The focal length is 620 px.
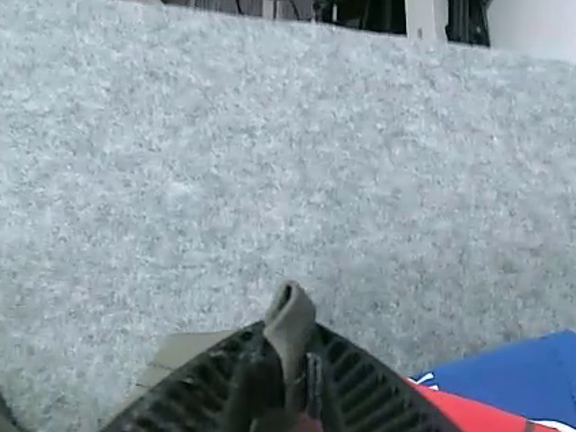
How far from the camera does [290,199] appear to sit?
316 mm

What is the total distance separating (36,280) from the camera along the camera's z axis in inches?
11.57

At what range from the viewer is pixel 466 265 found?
310 millimetres

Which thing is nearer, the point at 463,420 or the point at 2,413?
the point at 463,420

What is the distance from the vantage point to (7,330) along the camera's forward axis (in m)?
0.285

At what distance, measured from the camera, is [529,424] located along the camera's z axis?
0.215 metres

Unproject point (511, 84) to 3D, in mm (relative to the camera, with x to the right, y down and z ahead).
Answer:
(126, -74, 345)

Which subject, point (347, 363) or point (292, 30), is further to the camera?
point (292, 30)

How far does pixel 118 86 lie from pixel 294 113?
9.2cm

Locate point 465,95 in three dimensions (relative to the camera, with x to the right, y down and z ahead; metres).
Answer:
(0.099, -0.067, 0.342)

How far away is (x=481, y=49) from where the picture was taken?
351mm

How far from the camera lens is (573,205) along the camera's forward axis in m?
0.325

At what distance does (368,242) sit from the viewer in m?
0.311

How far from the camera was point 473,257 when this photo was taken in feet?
1.022

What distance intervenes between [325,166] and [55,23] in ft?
0.534

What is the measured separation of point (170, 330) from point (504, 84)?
225mm

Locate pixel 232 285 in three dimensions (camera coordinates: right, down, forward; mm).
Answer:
(-27, 34, 299)

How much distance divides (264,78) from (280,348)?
0.235 metres

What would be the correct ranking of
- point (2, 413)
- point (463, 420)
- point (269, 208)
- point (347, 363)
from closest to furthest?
point (347, 363)
point (463, 420)
point (2, 413)
point (269, 208)

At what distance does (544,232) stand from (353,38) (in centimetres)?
14.9

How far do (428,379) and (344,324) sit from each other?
0.048 m

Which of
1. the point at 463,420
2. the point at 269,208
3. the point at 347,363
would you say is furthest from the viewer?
the point at 269,208

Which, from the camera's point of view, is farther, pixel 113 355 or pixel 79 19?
pixel 79 19
